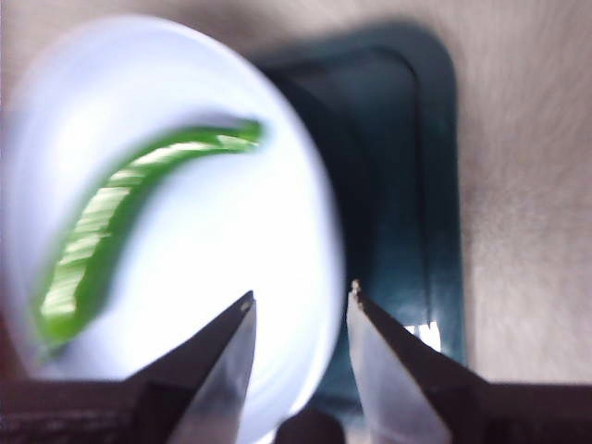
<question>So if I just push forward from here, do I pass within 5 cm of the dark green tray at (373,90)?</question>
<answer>No</answer>
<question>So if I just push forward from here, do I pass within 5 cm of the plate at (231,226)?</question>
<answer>Yes</answer>
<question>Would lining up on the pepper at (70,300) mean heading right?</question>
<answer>No</answer>
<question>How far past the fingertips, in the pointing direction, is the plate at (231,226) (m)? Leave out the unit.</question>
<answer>0.077</answer>
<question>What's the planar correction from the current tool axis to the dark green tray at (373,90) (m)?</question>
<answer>0.026 to the right, 0.061 up</answer>
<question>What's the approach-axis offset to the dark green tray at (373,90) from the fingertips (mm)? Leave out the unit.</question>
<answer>66</answer>
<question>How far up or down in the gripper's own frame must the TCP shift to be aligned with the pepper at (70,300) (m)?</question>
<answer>0.042 down</answer>
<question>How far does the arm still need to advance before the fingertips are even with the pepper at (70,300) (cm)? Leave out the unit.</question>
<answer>7.9</answer>
